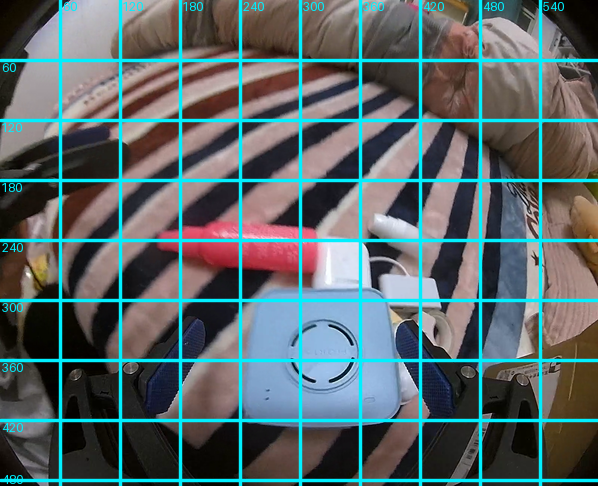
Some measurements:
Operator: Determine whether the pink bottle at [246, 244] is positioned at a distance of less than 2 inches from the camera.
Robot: No
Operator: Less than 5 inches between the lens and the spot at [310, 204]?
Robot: No
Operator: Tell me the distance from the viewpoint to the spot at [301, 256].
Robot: Approx. 6.0 inches
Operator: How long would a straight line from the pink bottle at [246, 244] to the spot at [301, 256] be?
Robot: Approx. 1.5 inches
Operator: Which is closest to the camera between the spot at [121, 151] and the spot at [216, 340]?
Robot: The spot at [121, 151]
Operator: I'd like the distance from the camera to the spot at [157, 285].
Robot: Approx. 5.9 inches
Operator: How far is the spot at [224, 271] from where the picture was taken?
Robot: Approx. 6.4 inches
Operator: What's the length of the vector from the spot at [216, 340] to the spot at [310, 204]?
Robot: Approx. 5.3 inches
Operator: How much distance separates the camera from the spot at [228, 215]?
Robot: Approx. 7.3 inches
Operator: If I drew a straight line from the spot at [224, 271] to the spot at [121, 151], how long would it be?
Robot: Approx. 4.4 inches
